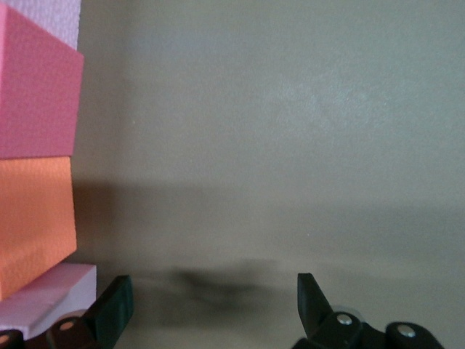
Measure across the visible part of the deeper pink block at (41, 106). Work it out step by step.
Real size ≈ 6.0 cm
Edges: (41, 28), (41, 156)
Size in pixels = 156 - 28 = 128 px
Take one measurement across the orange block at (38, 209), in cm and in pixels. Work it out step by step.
Real size ≈ 5.9 cm
Edges: (38, 158), (38, 275)
Size in pixels = 275 - 158 = 117 px
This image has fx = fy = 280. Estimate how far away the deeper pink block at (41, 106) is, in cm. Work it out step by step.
Depth = focal length · real size / size in pixels = 280 · 6.0 / 128 = 13.1 cm
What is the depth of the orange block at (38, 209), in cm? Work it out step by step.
Depth = focal length · real size / size in pixels = 280 · 5.9 / 117 = 14.1 cm
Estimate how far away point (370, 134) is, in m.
0.176
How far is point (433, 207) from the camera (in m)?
0.182
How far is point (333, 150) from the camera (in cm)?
17.6
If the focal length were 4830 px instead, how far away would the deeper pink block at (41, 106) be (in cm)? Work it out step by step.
Depth = focal length · real size / size in pixels = 4830 · 6.0 / 128 = 226.4 cm
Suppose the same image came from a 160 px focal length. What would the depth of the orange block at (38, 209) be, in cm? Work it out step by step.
Depth = focal length · real size / size in pixels = 160 · 5.9 / 117 = 8.1 cm
